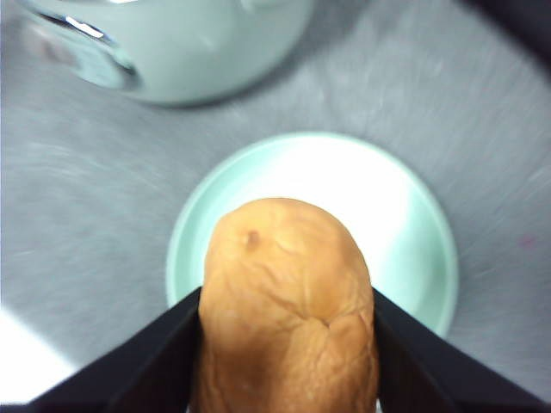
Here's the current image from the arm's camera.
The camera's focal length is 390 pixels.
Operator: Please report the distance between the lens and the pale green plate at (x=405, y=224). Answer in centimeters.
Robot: 29.3 centimeters
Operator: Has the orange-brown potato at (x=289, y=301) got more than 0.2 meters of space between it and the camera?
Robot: no
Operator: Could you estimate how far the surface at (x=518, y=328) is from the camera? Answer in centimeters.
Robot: 26.9 centimeters
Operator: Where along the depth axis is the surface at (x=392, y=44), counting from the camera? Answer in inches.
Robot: 14.2 inches
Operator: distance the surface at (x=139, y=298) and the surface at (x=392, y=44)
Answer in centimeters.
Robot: 31.2 centimeters
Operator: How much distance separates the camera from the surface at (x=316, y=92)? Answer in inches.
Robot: 13.9 inches
